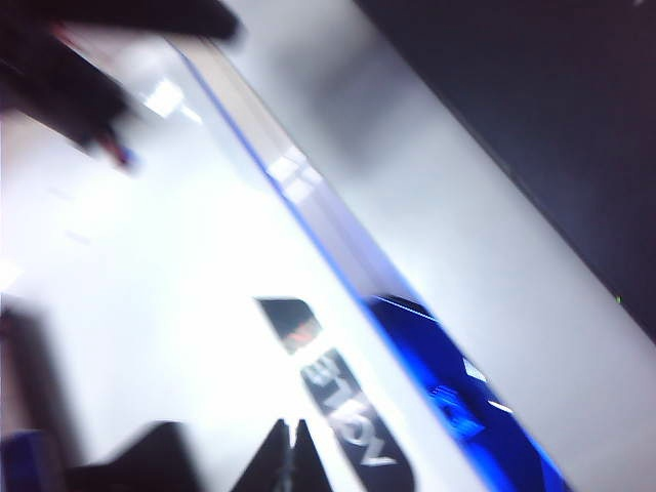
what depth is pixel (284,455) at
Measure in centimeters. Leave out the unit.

8.5

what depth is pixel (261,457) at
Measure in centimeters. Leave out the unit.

8.4

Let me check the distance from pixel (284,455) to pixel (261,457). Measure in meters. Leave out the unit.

0.004

